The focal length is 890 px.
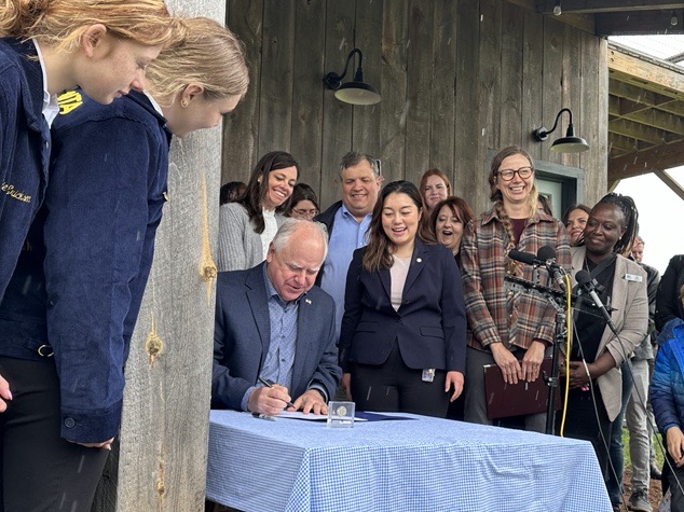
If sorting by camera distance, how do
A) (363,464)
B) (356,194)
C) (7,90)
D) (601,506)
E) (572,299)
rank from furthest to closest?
(356,194), (572,299), (601,506), (363,464), (7,90)

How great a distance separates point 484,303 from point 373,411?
0.83m

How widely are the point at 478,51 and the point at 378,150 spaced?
4.39 feet

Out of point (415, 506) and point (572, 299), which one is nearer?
point (415, 506)

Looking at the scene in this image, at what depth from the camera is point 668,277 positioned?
4.95m

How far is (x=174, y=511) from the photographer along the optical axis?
2.48m

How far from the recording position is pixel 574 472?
2.80 metres

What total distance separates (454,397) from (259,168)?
4.96ft

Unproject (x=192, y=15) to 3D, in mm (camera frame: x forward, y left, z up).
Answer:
(2546, 419, 677)

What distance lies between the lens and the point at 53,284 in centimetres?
191

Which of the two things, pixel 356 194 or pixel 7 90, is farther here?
pixel 356 194

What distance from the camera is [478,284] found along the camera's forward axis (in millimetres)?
4382

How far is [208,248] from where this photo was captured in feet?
8.42

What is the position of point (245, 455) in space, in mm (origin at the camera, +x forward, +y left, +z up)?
(2533, 274, -569)

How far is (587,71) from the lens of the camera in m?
7.80

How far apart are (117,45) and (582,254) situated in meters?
3.52

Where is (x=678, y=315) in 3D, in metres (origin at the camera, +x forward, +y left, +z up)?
(4.84, -1.86, -0.33)

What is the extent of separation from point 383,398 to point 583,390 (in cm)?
121

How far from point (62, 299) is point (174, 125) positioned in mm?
574

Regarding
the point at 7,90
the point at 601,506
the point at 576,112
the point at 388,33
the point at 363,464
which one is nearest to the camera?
the point at 7,90

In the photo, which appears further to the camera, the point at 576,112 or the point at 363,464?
the point at 576,112

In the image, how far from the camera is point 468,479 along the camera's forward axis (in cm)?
251

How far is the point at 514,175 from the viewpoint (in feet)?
14.5
